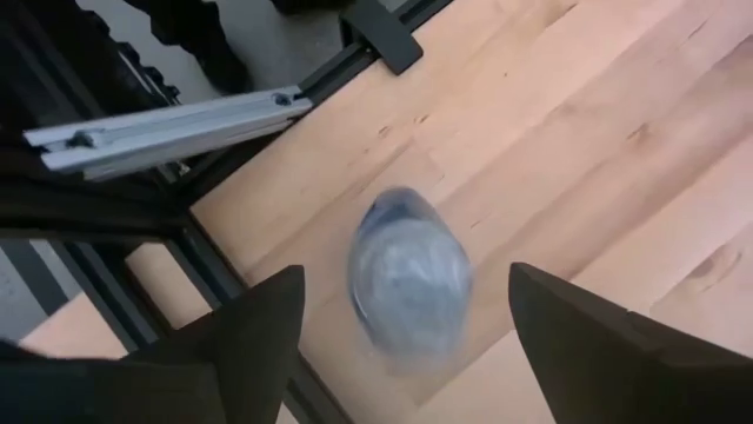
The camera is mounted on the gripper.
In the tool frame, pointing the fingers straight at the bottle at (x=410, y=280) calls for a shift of 7 mm right and 39 mm down.
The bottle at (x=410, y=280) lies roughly 79 mm from the fingertips.
